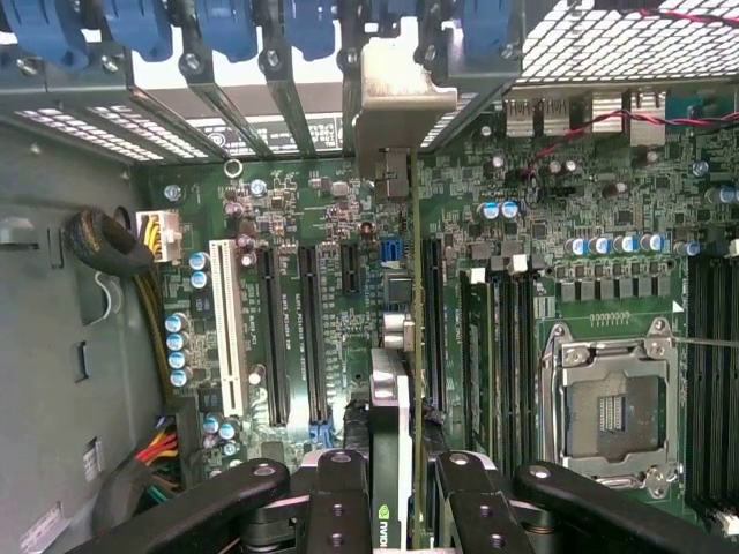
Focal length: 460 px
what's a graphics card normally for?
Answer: It renders images for a display and speeds up parallel computing work.
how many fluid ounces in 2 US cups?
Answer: 2 US cups is 16 US fluid ounces.
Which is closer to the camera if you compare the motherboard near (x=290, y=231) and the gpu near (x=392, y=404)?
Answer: the gpu
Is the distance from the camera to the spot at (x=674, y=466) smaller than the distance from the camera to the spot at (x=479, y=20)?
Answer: no
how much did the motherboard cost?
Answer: I can't tell its price from a photo.
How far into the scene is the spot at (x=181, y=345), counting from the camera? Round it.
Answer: 22 cm
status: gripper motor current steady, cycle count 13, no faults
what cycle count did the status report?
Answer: 13 cycles
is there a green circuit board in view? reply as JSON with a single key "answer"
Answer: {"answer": "yes"}
